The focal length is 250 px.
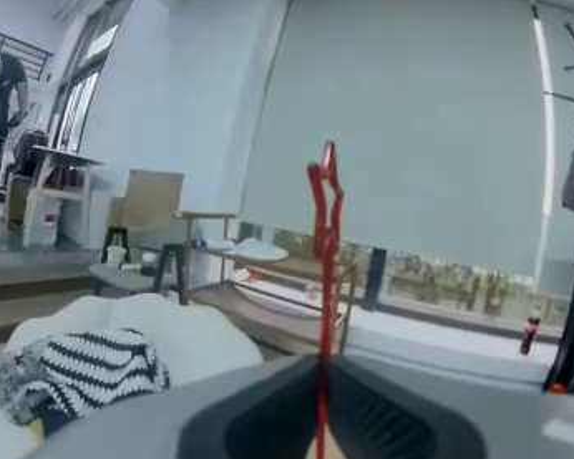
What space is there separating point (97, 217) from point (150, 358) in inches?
68.07

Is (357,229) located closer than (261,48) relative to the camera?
Yes

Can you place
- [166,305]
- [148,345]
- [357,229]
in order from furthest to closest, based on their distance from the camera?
1. [357,229]
2. [166,305]
3. [148,345]

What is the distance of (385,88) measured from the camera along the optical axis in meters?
1.223

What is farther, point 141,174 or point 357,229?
point 141,174

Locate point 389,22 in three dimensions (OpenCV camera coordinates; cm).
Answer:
(60.0, -128.7, 120.2)

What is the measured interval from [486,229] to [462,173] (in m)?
0.308

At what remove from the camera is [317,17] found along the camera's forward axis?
4.613 ft

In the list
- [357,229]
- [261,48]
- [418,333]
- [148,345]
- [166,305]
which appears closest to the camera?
[148,345]

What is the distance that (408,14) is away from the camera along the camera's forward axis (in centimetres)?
114.5

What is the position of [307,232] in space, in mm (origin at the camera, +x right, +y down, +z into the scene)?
(117, 18, 1413)

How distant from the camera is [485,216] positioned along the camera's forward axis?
1.010m

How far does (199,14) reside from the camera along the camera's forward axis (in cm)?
165.4

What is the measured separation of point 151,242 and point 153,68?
5.181 feet

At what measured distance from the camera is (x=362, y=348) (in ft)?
3.476

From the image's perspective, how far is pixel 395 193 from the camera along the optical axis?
1.205 metres

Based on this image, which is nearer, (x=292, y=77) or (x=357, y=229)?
(x=357, y=229)

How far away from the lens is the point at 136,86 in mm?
1935

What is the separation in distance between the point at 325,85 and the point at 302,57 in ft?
0.979

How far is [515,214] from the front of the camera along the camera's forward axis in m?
0.942

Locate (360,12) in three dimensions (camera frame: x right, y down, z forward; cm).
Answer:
(44.8, -141.7, 127.6)

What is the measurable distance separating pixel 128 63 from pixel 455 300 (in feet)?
11.151

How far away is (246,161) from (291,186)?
1.163ft
